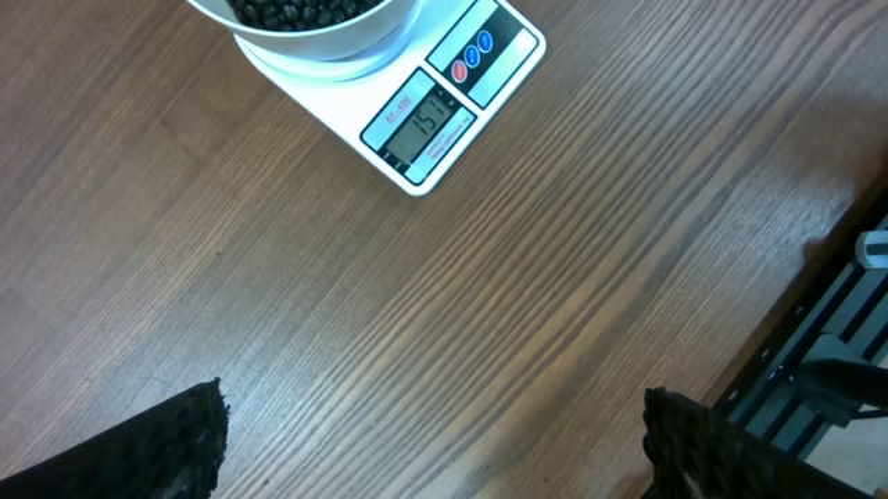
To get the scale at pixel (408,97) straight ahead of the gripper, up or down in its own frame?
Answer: Up
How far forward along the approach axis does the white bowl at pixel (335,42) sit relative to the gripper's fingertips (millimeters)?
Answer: About 209 mm
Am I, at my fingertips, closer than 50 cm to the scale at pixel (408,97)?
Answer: Yes
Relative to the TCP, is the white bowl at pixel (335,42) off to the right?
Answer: No
